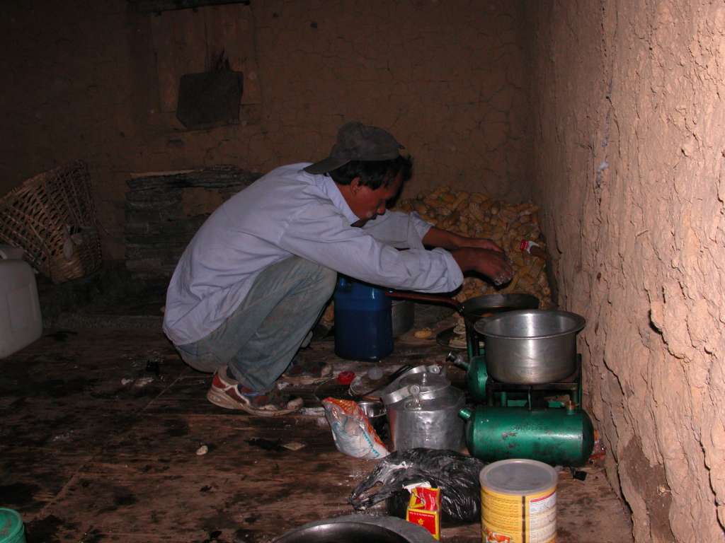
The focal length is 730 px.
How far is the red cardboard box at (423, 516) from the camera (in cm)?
222.5
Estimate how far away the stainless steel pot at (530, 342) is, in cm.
263.9
